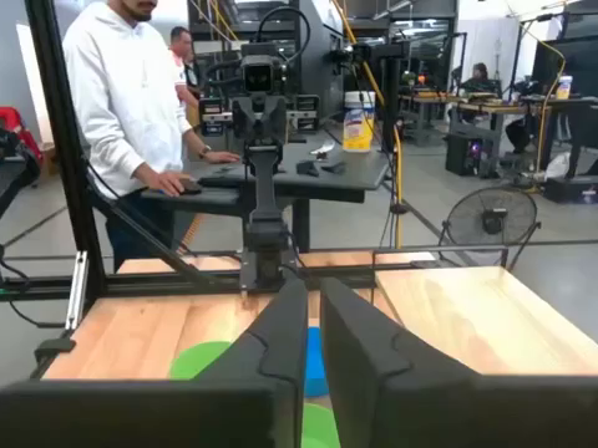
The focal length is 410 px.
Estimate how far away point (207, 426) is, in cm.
3.6
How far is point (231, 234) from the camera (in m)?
3.40
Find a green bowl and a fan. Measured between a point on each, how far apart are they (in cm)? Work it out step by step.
Green bowl: at (202, 354), depth ≈ 61.2 cm
Fan: at (493, 217), depth ≈ 263.4 cm
Offset across the image ≈ 156.2 cm
Depth offset = 263.4 - 61.2 = 202.2 cm
Distance = sqrt(offset across the image^2 + depth offset^2) = sqrt(156.2^2 + 202.2^2) = 255.5 cm
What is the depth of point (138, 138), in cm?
125.0
